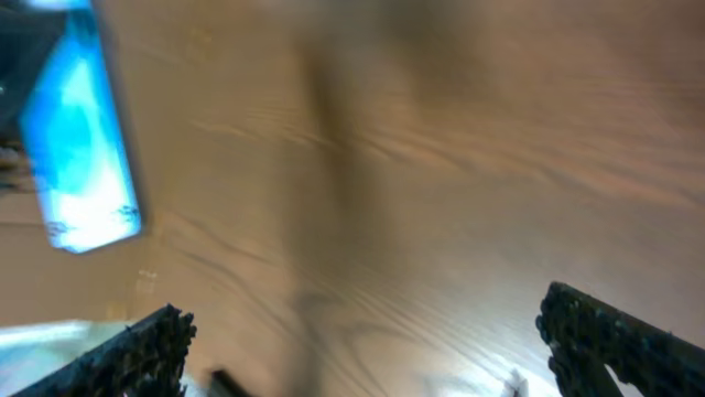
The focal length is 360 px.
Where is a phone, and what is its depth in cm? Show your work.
Pixel: (69, 120)
Opposite edges: (52, 49), (99, 246)
Size in the image = sqrt((99 - 52)**2 + (246 - 49)**2) = 203 px
Actual size ~ 10.4 cm
Depth = focal length * actual size / size in the image = 360 * 10.4 / 203 = 18.4 cm
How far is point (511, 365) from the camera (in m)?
0.304
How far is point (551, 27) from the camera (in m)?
0.322
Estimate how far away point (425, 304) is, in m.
0.363
